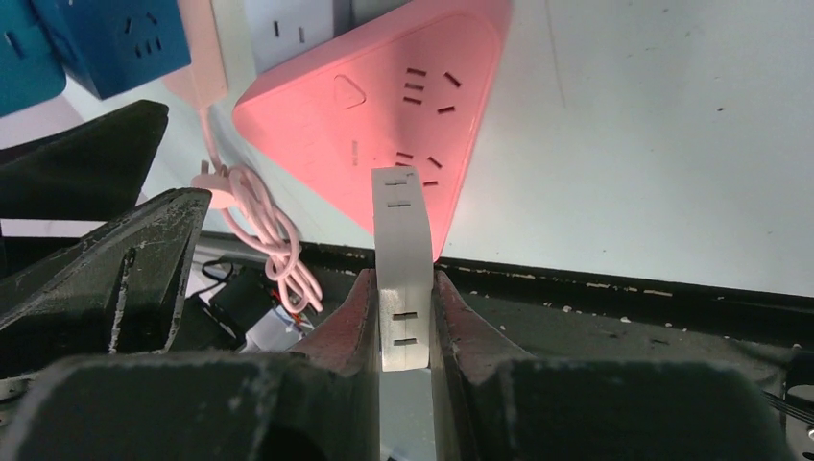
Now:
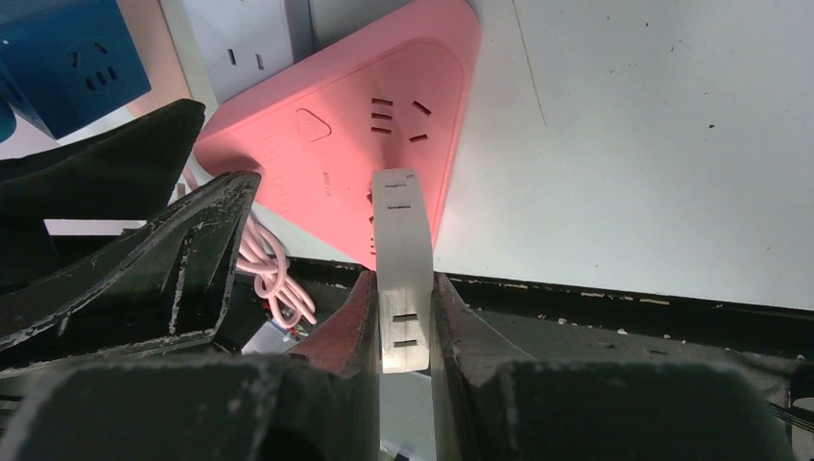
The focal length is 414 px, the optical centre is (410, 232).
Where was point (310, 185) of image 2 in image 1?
[338, 154]
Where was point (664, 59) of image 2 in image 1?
[680, 43]
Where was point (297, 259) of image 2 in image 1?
[308, 245]
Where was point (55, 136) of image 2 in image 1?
[100, 97]
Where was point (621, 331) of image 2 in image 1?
[624, 319]
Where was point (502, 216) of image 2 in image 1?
[516, 199]
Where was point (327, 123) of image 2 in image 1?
[363, 91]
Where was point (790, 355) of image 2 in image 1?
[787, 344]
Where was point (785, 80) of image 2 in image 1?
[791, 65]
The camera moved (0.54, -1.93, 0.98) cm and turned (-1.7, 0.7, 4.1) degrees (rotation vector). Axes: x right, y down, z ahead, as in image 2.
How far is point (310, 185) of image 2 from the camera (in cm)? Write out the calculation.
Match in image 1: (338, 154)
Lens distortion: small
Without the rotation = (338, 154) rotated by (1.7, -0.7, -4.1) degrees = (326, 147)
Parallax in y = 147 - 185 = -38 px
Pixels from centre = 147 - 232 = -85 px
Depth = (focal length × move down - pixels from centre × move ahead) / parallax = (414 × (-1.93) - (-85) × 0.98) / (-38) = (-799.02 - (-83.3)) / (-38) = -715.72 / (-38) = 18.8 cm
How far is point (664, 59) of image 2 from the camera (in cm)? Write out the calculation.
Match in image 1: (680, 43)
Lens distortion: small
Without the rotation = (680, 43) rotated by (1.7, -0.7, -4.1) degrees = (662, 11)
Parallax in y = 11 - 59 = -48 px
Pixels from centre = 11 - 232 = -221 px
Depth = (focal length × move down - pixels from centre × move ahead) / parallax = (414 × (-1.93) - (-221) × 0.98) / (-48) = (-799.02 - (-216.58)) / (-48) = -582.44 / (-48) = 12.1 cm
